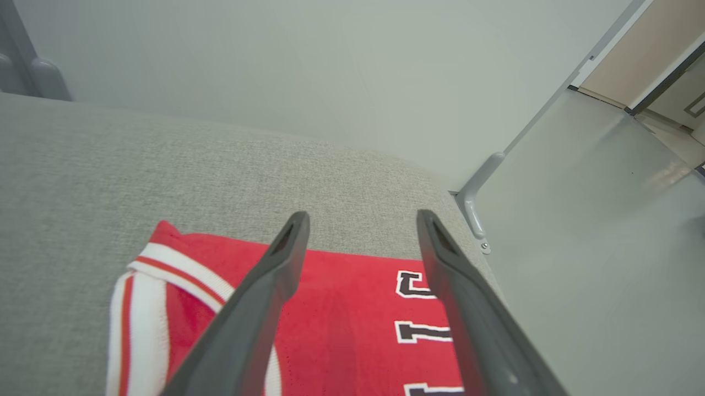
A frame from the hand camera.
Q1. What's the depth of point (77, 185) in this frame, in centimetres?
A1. 17.8 centimetres

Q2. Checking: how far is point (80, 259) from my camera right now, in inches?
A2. 5.9 inches

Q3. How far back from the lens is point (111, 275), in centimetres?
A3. 14.9 centimetres

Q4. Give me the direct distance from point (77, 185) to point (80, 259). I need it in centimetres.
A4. 6.2 centimetres

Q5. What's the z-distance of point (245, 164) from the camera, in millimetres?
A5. 247 millimetres

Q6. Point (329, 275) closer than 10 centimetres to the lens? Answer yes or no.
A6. no

